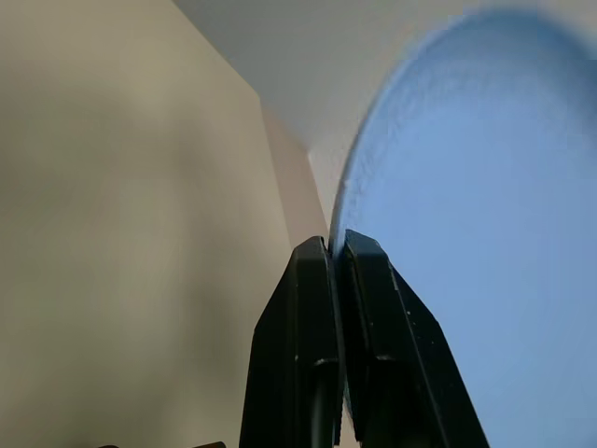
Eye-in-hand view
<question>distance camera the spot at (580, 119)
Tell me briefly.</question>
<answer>The z-distance from the camera to the spot at (580, 119) is 16cm.</answer>
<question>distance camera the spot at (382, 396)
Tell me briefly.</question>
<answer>The z-distance from the camera to the spot at (382, 396) is 6cm.</answer>
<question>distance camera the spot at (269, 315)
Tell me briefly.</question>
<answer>The z-distance from the camera to the spot at (269, 315) is 7cm.</answer>
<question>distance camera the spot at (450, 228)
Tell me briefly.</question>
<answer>The z-distance from the camera to the spot at (450, 228) is 13cm.</answer>
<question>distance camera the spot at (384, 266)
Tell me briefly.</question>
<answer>The z-distance from the camera to the spot at (384, 266) is 7cm.</answer>
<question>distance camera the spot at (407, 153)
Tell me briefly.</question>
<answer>The z-distance from the camera to the spot at (407, 153) is 12cm.</answer>
